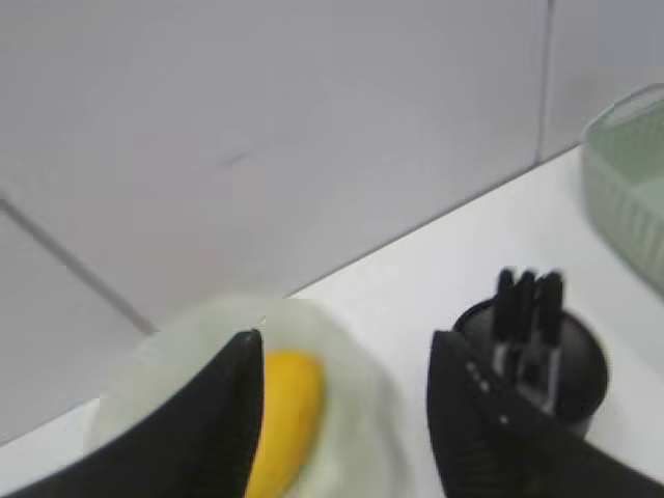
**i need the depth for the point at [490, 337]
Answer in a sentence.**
The distance from the camera to the point at [490, 337] is 30 cm.

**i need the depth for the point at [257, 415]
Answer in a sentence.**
The distance from the camera to the point at [257, 415] is 11 cm.

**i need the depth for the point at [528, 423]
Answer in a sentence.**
The distance from the camera to the point at [528, 423] is 8 cm.

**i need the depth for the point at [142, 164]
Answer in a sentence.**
The distance from the camera to the point at [142, 164] is 31 cm.

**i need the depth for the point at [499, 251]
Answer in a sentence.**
The distance from the camera to the point at [499, 251] is 44 cm.

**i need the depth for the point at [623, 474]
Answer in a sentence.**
The distance from the camera to the point at [623, 474] is 7 cm.

